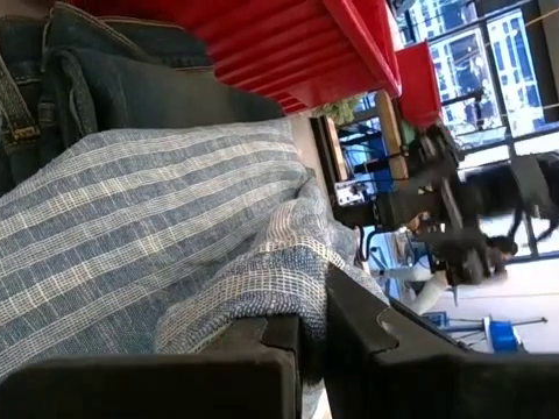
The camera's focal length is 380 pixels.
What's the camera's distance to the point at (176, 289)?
~15.7 centimetres
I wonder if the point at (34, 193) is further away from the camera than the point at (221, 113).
No
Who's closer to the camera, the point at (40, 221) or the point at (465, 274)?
The point at (40, 221)
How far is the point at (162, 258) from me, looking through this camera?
~16.0 centimetres
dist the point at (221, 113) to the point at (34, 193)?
~19.1 centimetres
